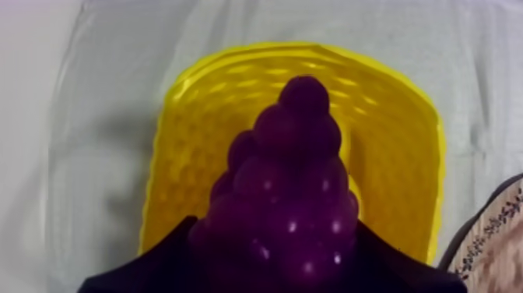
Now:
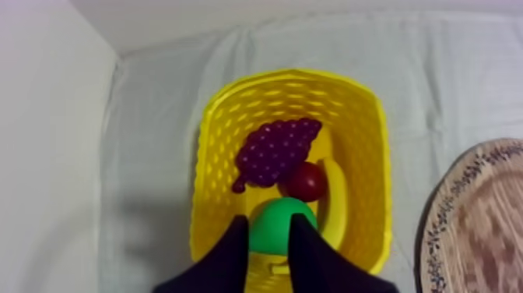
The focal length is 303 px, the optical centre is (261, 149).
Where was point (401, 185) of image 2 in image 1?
hidden
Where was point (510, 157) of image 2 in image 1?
out of view
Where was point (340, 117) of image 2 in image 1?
[369, 117]
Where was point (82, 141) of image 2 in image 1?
[27, 107]
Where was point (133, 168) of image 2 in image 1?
[87, 145]
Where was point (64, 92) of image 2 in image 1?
[5, 46]
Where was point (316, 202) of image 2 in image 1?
hidden
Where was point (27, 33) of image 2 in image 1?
out of view
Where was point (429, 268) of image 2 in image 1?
out of view
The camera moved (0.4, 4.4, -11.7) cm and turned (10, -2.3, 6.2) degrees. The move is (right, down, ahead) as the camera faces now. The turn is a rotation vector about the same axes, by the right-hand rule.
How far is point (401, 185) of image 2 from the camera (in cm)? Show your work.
In image 1: hidden, so can't triangulate
Depth by eye ≈ 36.2 cm
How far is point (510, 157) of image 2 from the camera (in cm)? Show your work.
In image 1: out of view, so can't triangulate
Depth by eye ≈ 32.7 cm
